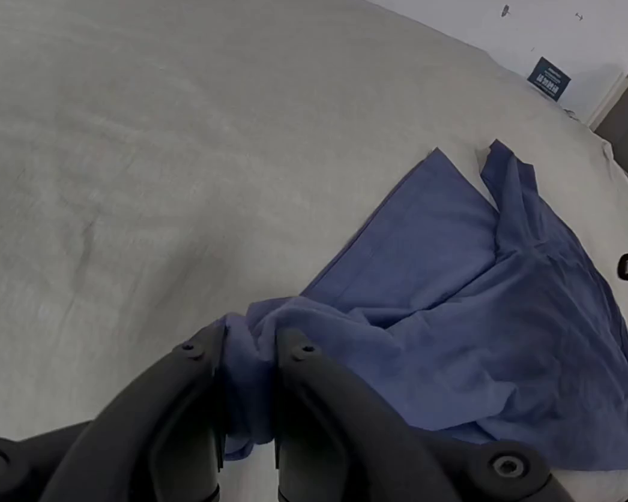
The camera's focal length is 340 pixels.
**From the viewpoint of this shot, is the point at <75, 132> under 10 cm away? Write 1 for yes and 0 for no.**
0

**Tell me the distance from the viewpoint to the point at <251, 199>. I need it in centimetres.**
26.7 cm

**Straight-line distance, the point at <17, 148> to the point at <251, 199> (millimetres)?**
208 mm

